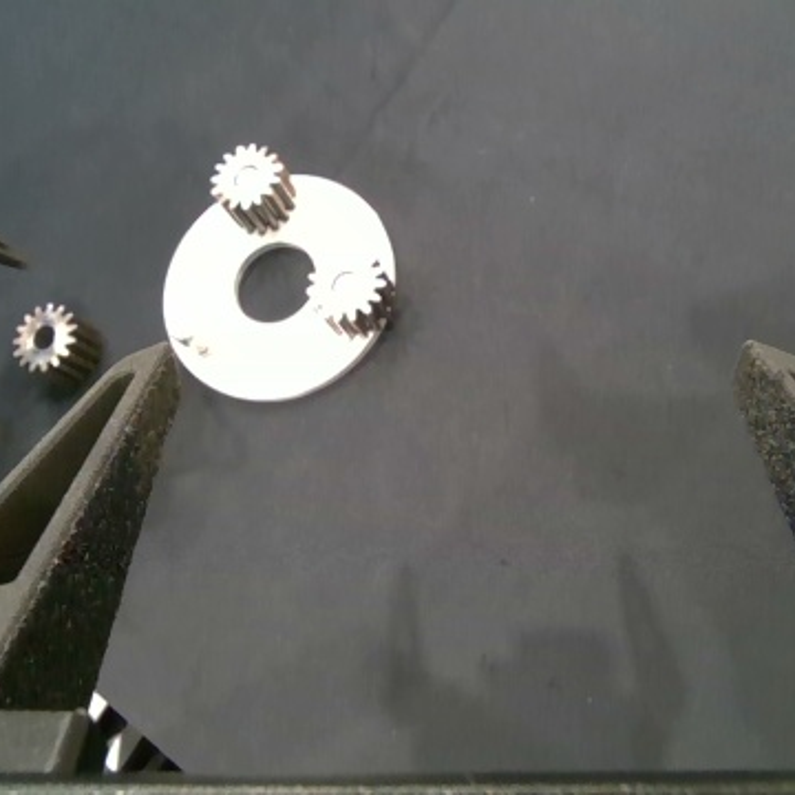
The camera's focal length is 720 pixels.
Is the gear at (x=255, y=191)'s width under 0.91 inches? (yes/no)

no

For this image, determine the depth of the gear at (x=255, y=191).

About 39.4 centimetres from the camera.

